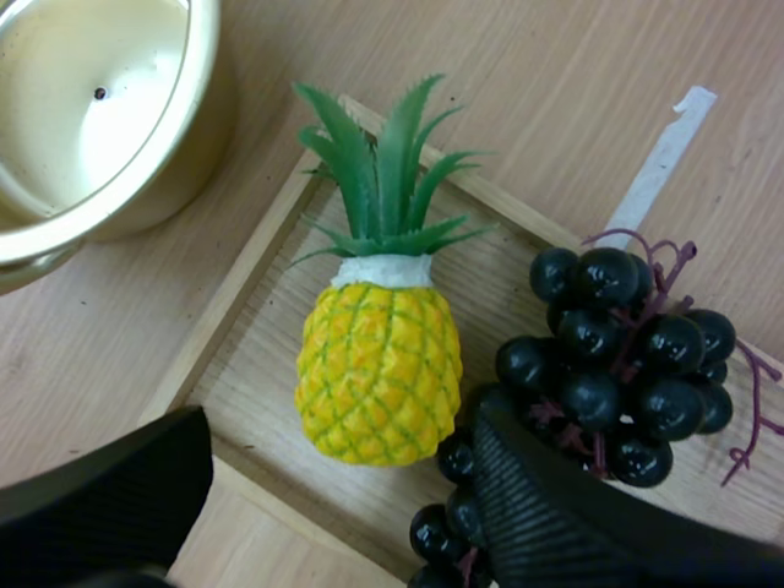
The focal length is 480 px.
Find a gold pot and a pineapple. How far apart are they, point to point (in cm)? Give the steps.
Gold pot: at (118, 92), depth ≈ 22.0 cm
Pineapple: at (380, 368), depth ≈ 14.7 cm
Difference in the image plane ≈ 17.2 cm
Depth difference = 22.0 − 14.7 = 7.3 cm
Total distance = √(difference in the image plane² + depth difference²) = √(17.2² + 7.3²) = 18.7 cm
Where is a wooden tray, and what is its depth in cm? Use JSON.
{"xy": [233, 368], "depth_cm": 20.8}
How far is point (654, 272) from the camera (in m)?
0.175
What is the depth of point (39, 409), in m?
0.222
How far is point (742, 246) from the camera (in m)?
0.204
